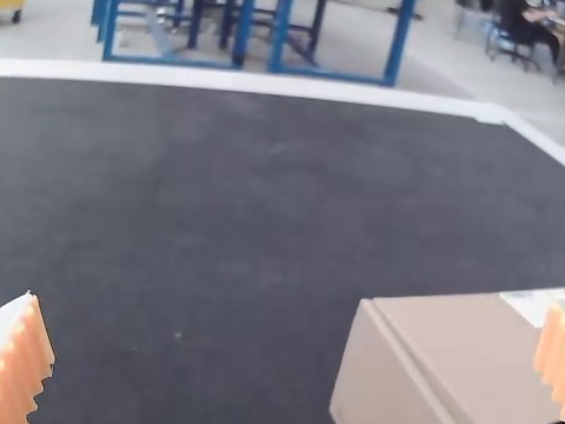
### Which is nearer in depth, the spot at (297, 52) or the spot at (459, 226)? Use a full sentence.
The spot at (297, 52) and the spot at (459, 226) differ in depth, and the closer of them is the spot at (459, 226).

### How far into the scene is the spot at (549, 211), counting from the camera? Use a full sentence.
The spot at (549, 211) has a depth from the camera of 0.825 m.

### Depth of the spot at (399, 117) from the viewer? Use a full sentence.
The image puts the spot at (399, 117) at a depth of 1.089 m.

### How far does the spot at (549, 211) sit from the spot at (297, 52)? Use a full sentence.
The spot at (297, 52) and the spot at (549, 211) sit about 2.843 m from each other.

